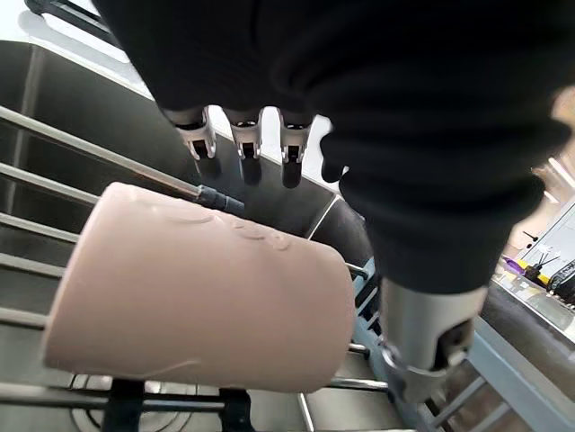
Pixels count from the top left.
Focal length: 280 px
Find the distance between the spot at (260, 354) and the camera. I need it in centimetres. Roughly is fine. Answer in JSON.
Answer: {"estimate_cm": 10}
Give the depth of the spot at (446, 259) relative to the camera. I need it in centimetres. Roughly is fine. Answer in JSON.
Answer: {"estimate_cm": 6}
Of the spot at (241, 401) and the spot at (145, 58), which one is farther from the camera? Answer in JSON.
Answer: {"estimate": "spot at (241, 401)"}
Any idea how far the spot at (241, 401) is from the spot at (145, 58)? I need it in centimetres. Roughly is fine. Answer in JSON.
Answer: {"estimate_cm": 12}
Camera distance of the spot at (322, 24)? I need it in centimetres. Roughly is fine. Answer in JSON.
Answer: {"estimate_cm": 5}
